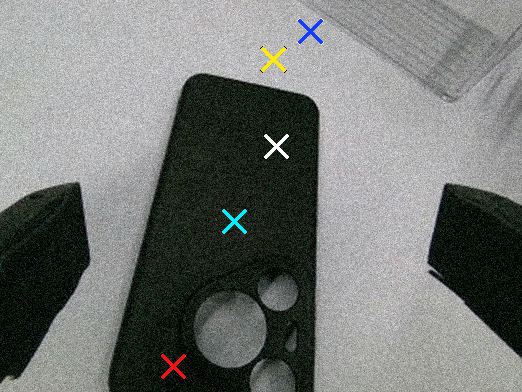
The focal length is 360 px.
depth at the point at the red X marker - 5 inches
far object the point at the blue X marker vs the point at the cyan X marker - the point at the blue X marker
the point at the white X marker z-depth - 7 inches
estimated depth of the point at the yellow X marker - 9 inches
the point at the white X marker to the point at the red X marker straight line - 4 inches
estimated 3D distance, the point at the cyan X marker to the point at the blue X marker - 6 inches
